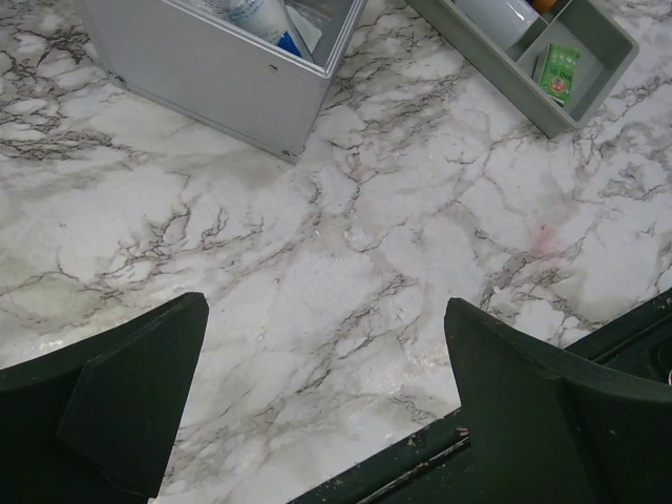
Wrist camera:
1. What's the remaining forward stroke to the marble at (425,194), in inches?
Close to 7.6 in.
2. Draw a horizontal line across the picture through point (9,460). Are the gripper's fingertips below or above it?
In the picture, the gripper's fingertips are above point (9,460).
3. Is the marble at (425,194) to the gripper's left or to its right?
Going by the photo, right.
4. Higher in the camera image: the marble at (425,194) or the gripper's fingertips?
The marble at (425,194) is higher in the camera image.
